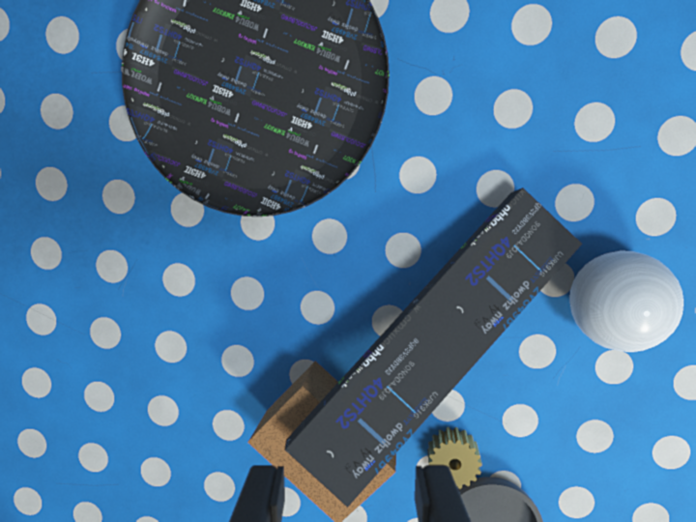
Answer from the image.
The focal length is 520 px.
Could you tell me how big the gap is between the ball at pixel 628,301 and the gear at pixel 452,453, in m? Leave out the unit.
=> 0.116
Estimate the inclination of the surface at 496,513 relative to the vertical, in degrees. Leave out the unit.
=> 90
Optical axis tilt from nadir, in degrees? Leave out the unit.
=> 11
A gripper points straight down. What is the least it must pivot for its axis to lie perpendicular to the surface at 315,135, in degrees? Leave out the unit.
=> 0
